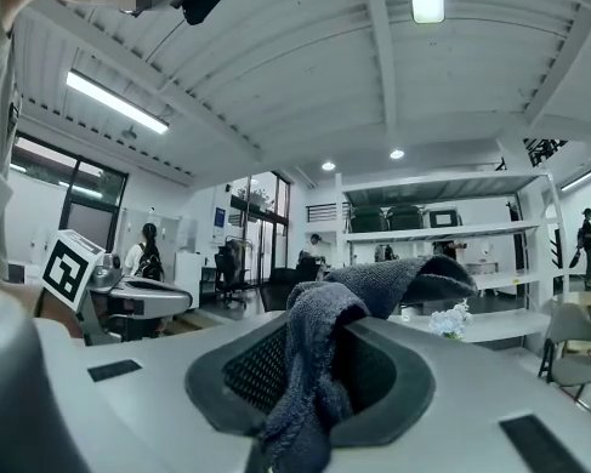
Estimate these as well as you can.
how far away is point (313, 73) from the camera in this shot
A rough figure will do. Use a full sentence.
The distance between the lens and point (313, 73) is 1.3 metres.

what depth is point (439, 188) at
A rough figure will do. Use a full sentence.
The range from the camera to point (439, 188) is 1.3 metres.

In this image, is point (316, 146) over 1 metre away from the camera? (yes/no)
Yes.

Point (422, 106) is how far from the camera? A rough figure will do. Use a full sentence.
Point (422, 106) lies at roughly 1.5 metres from the camera.

For point (248, 193) and point (280, 204), whose distance to the camera is larger? Use a full sentence.
Of point (248, 193) and point (280, 204), the one sitting further away is point (280, 204).

From where this photo was taken, how far away is point (222, 152)? A rough figure will do. Use a full sentence.
The camera's distance to point (222, 152) comes out to 2.7 metres.

Judging from the image, how far is point (316, 146) from point (248, 193)? A rough figure will do. Use a full sentence.
The distance from point (316, 146) to point (248, 193) is 3.3 metres.

